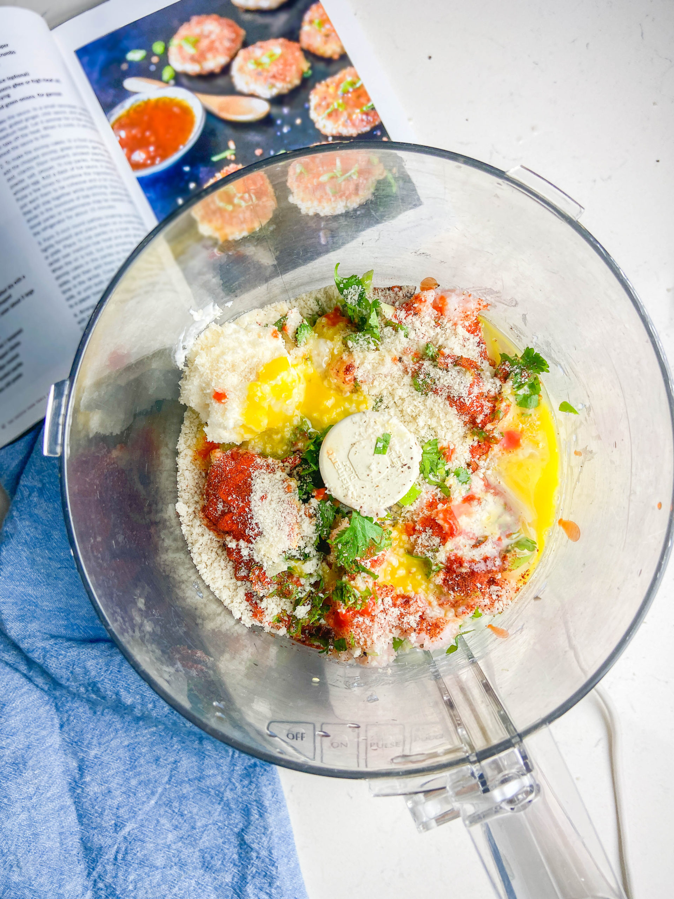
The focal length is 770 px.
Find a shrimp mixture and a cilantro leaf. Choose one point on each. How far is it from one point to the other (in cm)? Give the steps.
Shrimp mixture: at (335, 541), depth ≈ 31.2 cm
Cilantro leaf: at (359, 302), depth ≈ 32.7 cm
Difference across the image ≈ 10.1 cm
Depth difference = 32.7 - 31.2 = 1.5 cm
Straight-line distance = √(difference across the image² + depth difference²) = √(10.1² + 1.5²) = 10.2 cm
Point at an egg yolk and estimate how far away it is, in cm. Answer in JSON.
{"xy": [292, 403], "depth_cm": 31.9}
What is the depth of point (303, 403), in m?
0.325
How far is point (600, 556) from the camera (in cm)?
32.0
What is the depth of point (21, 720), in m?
0.334
